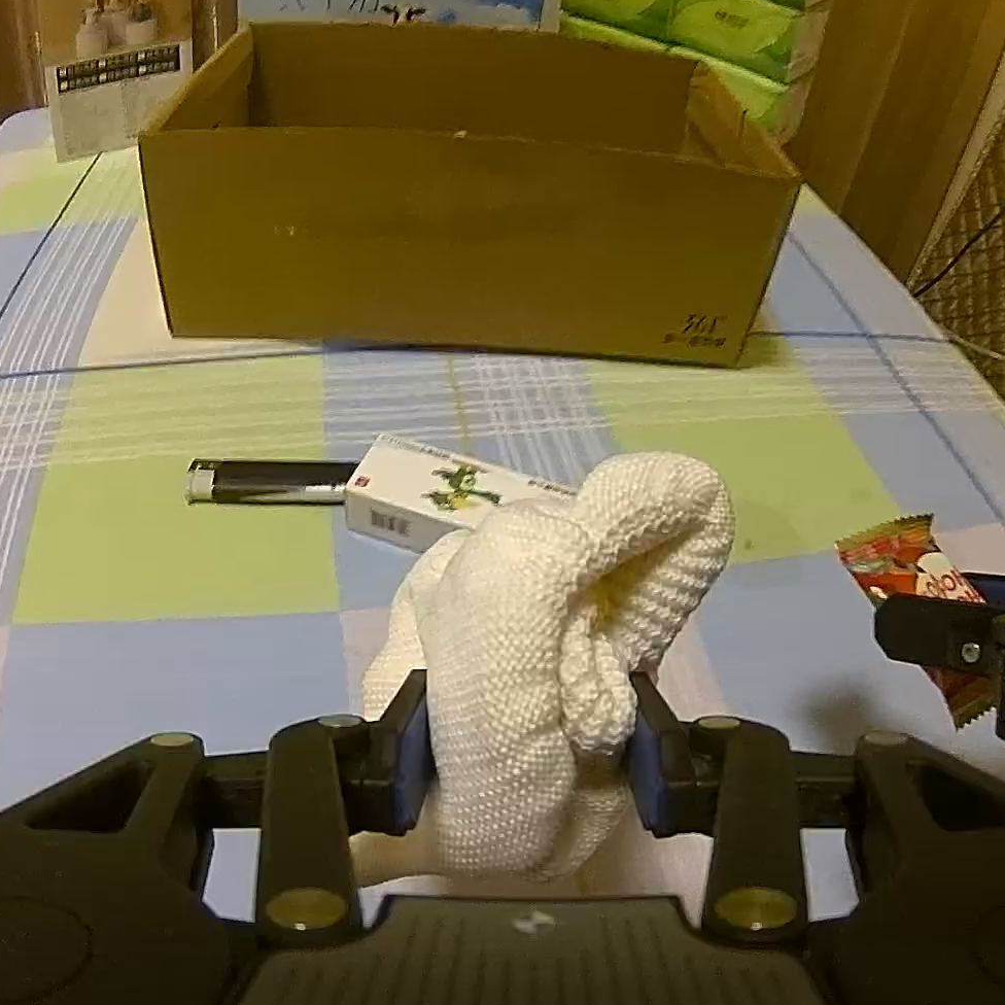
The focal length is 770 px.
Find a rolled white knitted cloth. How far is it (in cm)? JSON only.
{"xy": [553, 661], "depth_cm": 12.3}
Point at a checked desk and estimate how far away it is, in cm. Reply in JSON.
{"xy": [38, 661], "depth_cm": 25.8}
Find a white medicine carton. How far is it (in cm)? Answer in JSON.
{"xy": [429, 500], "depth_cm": 31.2}
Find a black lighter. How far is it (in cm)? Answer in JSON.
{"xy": [270, 480], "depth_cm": 33.0}
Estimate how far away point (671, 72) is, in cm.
48.6
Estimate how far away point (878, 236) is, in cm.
102.9
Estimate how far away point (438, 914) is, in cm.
6.1
